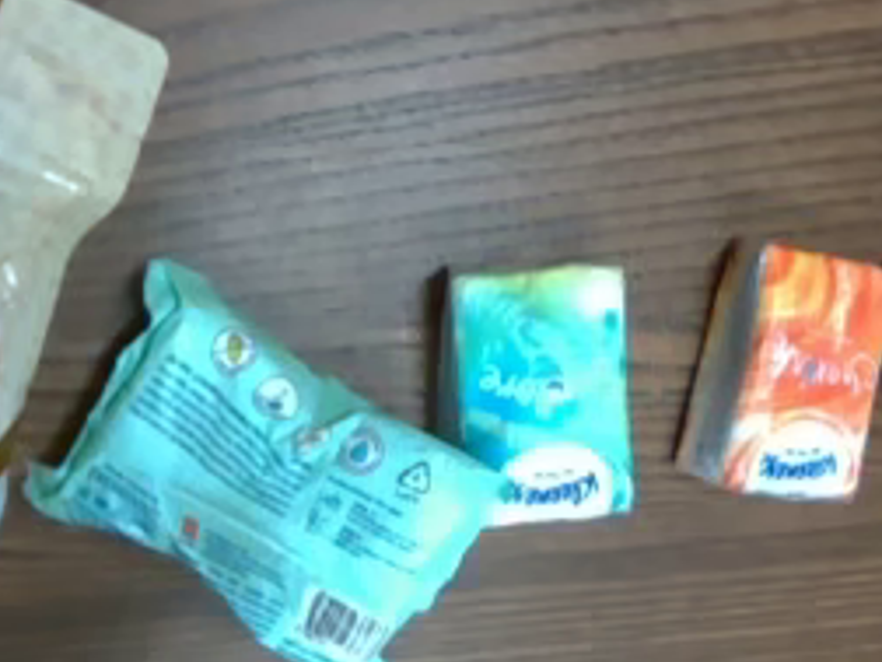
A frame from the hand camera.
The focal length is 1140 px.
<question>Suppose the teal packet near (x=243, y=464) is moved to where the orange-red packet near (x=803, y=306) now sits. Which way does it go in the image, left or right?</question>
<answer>Right</answer>
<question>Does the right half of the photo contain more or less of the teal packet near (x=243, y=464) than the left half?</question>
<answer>Less</answer>
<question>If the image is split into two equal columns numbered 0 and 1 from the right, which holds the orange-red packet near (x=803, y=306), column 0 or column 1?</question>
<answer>Column 0</answer>
